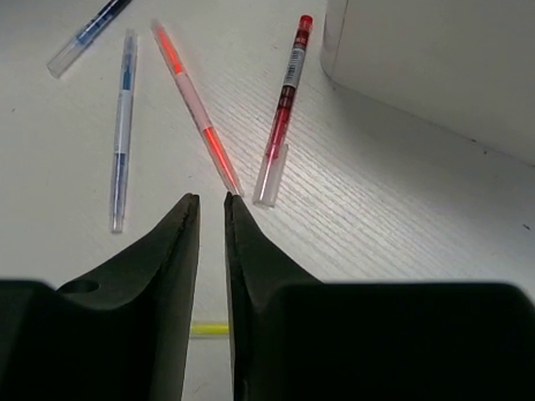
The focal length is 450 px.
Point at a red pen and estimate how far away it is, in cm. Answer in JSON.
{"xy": [274, 154], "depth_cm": 30.3}
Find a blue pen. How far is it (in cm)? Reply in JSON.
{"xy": [88, 33], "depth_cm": 35.0}
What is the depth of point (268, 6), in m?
0.343
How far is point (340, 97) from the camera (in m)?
0.315
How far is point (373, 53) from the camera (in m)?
0.261
